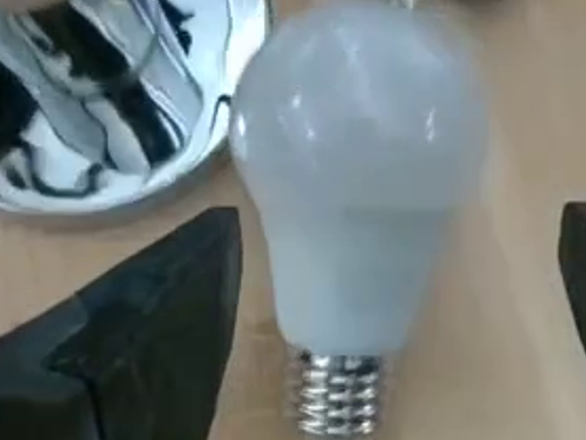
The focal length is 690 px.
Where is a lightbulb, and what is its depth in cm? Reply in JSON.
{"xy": [360, 104], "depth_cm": 13.4}
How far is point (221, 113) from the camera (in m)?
0.170
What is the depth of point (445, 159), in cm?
14.2
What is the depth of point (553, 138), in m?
0.188
